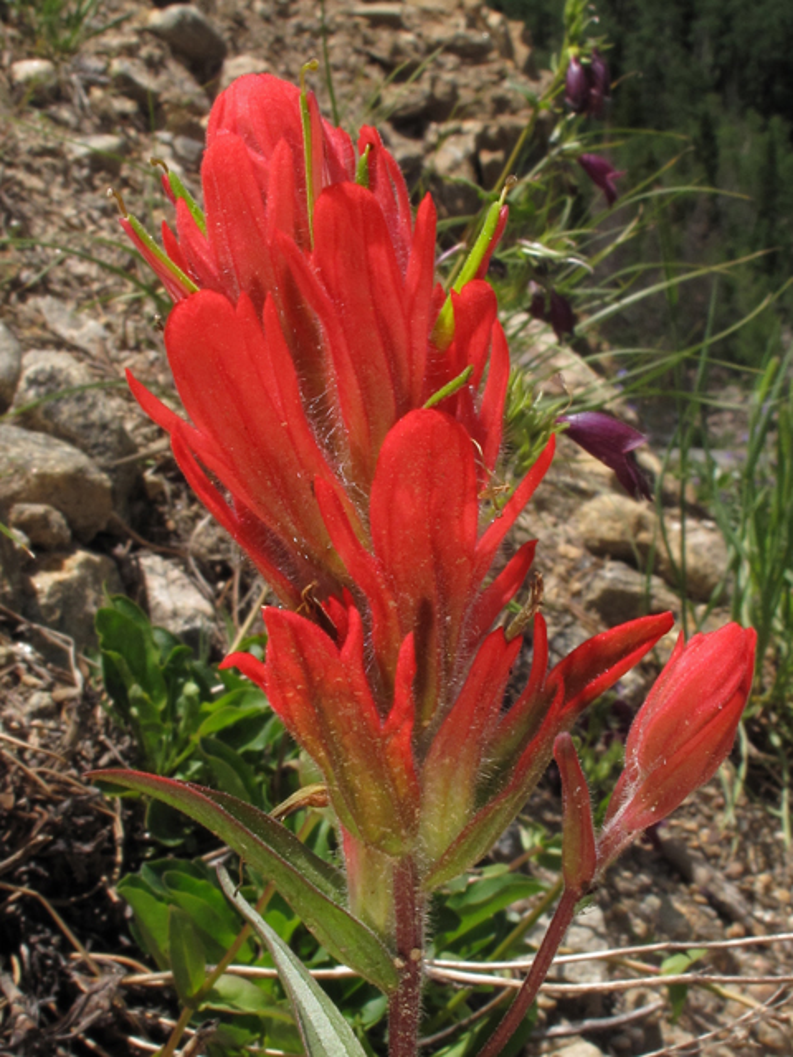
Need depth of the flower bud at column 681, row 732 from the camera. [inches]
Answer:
5.1
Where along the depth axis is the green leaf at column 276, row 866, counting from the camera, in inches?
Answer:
4.8
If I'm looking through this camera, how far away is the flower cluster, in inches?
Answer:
4.5
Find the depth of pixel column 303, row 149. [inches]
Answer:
4.8
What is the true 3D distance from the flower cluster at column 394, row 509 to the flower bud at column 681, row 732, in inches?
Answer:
1.5
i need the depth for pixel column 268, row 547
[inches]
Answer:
5.0
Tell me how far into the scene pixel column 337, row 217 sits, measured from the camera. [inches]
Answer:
4.5
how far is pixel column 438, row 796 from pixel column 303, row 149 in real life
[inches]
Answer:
2.5
